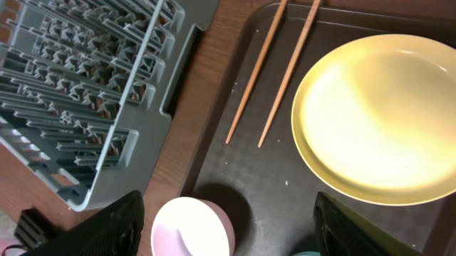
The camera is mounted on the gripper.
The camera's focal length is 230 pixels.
How far forward must the end effector still travel before its fingertips draw even with the yellow plate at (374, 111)?
A. 17.6 cm B. 10.6 cm
A. 17.6 cm
can u tell if the yellow plate is left or right of gripper
A. left B. right
B. right
